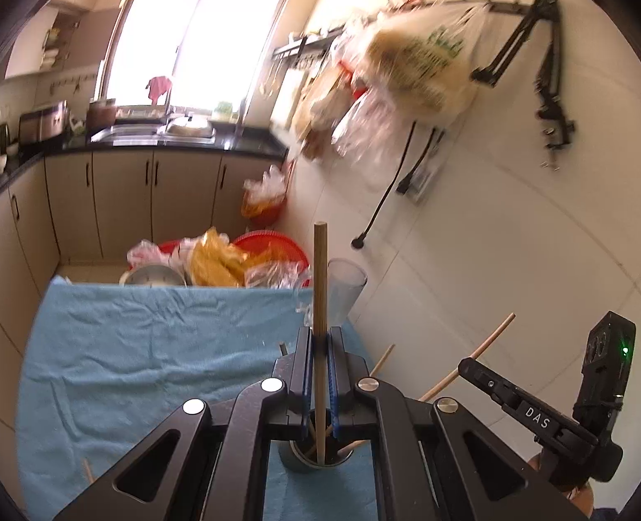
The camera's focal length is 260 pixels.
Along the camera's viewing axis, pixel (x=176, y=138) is 1083 mm out.
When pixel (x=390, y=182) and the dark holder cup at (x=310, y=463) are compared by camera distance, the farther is pixel (x=390, y=182).
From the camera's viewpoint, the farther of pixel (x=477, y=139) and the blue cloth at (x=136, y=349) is pixel (x=477, y=139).
